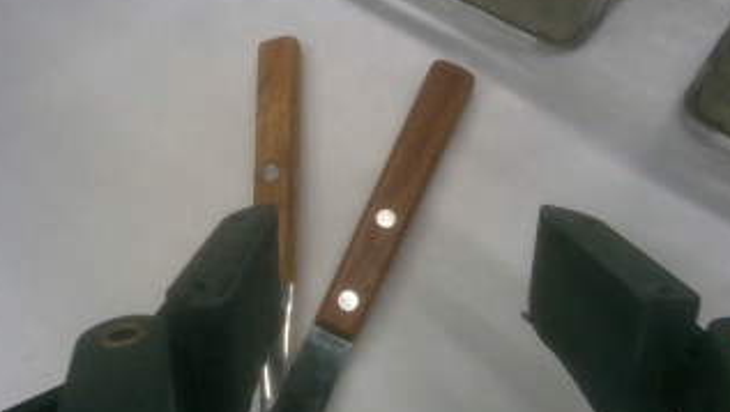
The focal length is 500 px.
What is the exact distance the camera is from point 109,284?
17.3 centimetres

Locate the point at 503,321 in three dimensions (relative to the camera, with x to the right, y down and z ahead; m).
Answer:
(0.040, 0.034, 0.146)

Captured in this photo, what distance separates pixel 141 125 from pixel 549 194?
0.156 metres

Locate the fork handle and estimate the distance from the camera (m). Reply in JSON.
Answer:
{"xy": [277, 123], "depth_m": 0.174}

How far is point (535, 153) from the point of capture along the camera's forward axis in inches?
6.50

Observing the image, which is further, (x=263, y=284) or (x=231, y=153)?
(x=231, y=153)

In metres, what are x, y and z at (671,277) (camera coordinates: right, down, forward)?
(0.044, 0.010, 0.073)

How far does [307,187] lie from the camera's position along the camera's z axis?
17.5 centimetres

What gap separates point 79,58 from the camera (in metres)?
0.222

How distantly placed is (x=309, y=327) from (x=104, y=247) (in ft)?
0.276

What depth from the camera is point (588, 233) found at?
0.087m

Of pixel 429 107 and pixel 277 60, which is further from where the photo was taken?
pixel 277 60

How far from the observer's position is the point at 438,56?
187 mm

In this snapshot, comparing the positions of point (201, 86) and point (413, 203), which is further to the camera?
point (201, 86)

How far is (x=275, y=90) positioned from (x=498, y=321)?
4.30 inches

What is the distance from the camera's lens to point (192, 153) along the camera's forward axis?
19.0 cm

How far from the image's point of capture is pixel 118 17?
0.228 metres

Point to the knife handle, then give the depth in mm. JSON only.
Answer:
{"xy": [397, 199], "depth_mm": 155}

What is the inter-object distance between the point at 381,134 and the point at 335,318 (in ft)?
0.226
